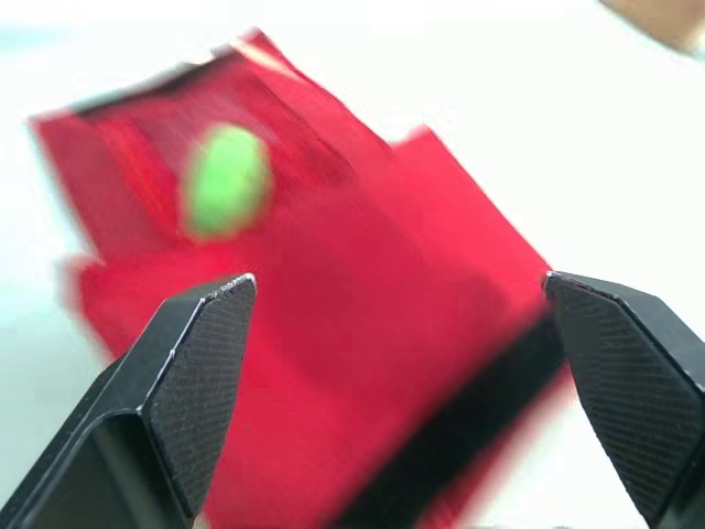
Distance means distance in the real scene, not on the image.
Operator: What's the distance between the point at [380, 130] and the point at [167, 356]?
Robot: 245 mm
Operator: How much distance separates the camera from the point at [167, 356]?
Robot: 62 mm
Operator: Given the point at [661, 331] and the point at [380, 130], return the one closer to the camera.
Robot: The point at [661, 331]
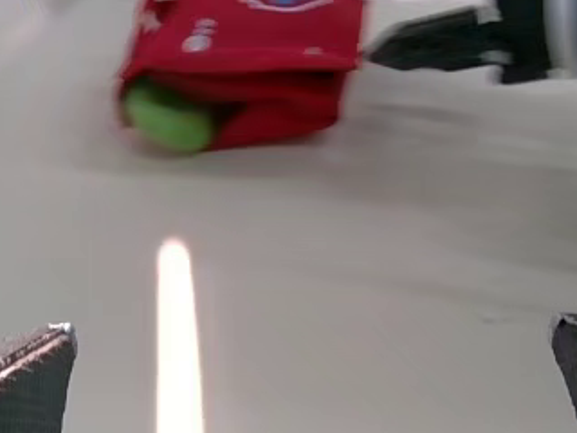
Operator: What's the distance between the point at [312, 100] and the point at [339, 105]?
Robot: 18 mm
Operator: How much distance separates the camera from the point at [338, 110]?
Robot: 459 mm
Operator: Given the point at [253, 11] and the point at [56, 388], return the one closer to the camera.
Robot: The point at [56, 388]
